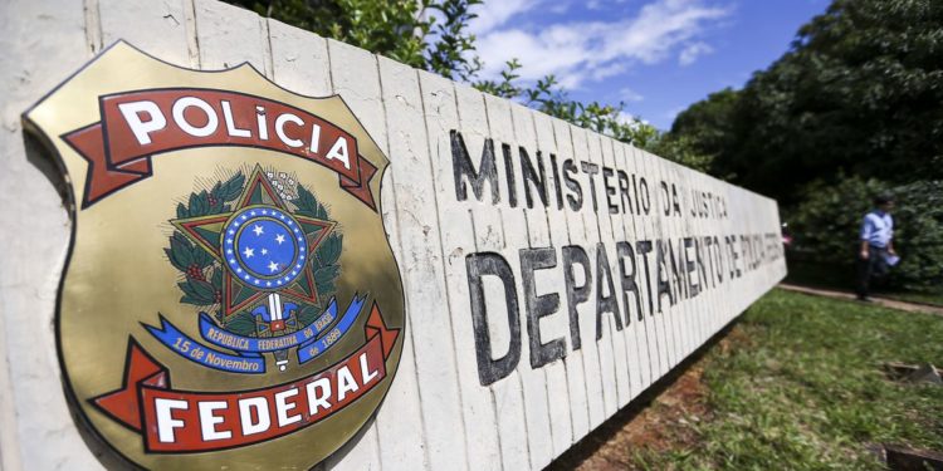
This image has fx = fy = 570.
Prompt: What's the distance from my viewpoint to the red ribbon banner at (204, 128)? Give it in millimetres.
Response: 1194 mm

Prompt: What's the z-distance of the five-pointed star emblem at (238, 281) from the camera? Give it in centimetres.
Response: 120.3 cm

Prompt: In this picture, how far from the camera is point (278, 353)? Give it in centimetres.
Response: 124.1 cm

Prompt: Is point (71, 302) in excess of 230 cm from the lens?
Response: nope

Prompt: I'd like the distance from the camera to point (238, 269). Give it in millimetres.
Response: 1202 mm

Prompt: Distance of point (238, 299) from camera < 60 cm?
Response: nope

